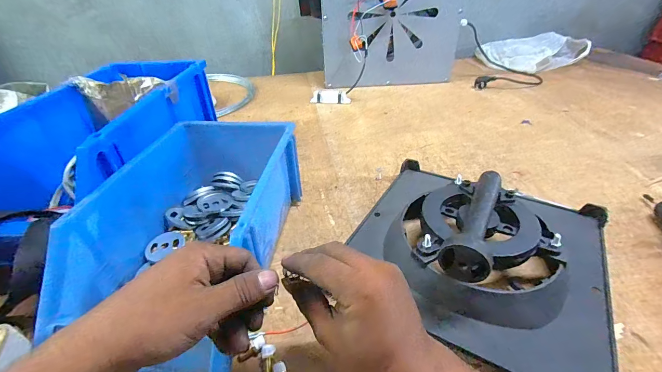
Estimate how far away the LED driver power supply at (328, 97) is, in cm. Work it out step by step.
Endpoints: (310, 98), (351, 99)
True size ≈ 11.5 cm
Size in pixels = √((351 − 310)² + (99 − 98)²) = 41 px
Focal length ≈ 320 px
Distance = focal length × true size / size in pixels = 320 × 11.5 / 41 = 89.8 cm
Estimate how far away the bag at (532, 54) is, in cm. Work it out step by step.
Endpoints: (480, 60), (591, 42)
True size ≈ 41.2 cm
Size in pixels = √((591 − 480)² + (60 − 42)²) = 112 px
Distance = focal length × true size / size in pixels = 320 × 41.2 / 112 = 117.7 cm
